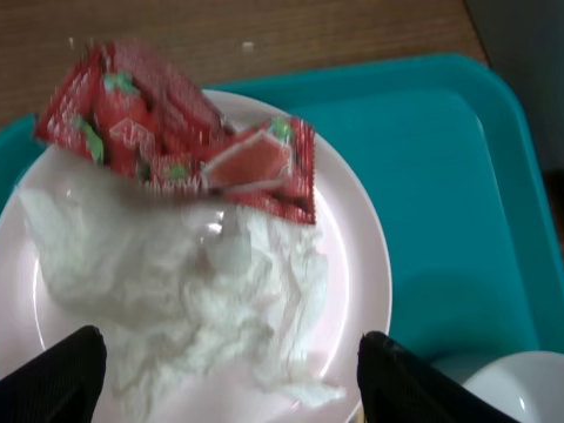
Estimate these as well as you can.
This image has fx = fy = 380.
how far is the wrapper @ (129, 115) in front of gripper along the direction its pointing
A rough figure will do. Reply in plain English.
Approx. 56 mm.
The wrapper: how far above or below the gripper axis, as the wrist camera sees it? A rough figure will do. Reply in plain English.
Shift 45 mm up to line up.
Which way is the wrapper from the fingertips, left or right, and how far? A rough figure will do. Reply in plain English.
Probably 34 mm to the left.
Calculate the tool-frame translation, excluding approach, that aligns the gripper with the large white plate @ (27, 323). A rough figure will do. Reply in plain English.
Shift 92 mm to the left and 47 mm down.
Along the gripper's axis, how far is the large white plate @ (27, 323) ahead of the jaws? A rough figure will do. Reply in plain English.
Roughly 60 mm ahead of the tips.
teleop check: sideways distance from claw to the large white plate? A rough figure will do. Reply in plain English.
From here, 92 mm to the left.
